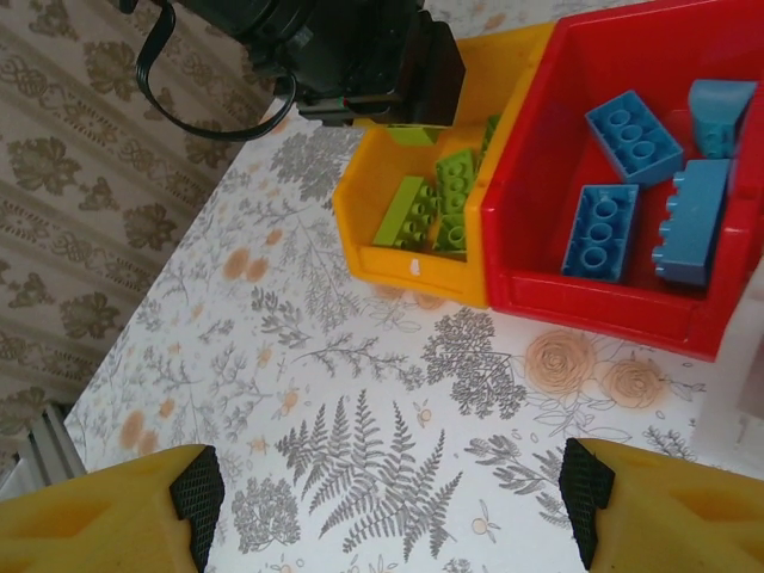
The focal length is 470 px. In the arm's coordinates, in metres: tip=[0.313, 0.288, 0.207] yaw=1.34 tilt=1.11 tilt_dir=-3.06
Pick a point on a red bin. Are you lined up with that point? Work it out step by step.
Red bin: at (573, 300)
Where the gripper would land if it went straight down: (594, 535)
Error right in the image ~ 0.024 m, ignoring height (the point only appears left of the landing spot because of the viewpoint)
Error up in the image ~ 0.106 m
Image right, in the arm's axes = (cos(yaw), sin(yaw)) = (cos(1.34), sin(1.34)) = (0.229, 0.973)
Image up, in the arm's axes = (-sin(yaw), cos(yaw)) = (-0.973, 0.229)
Move = error right * image right + error up * image up = 0.024 * (0.229, 0.973) + 0.106 * (-0.973, 0.229) = (-0.098, 0.048) m
Target = tip + move = (0.313, 0.288) + (-0.098, 0.048) = (0.215, 0.336) m
Length of the move = sqrt((-0.098)**2 + 0.048**2) = 0.109 m
Lined up (within 0.02 m)? 0.109 >= 0.02, so no
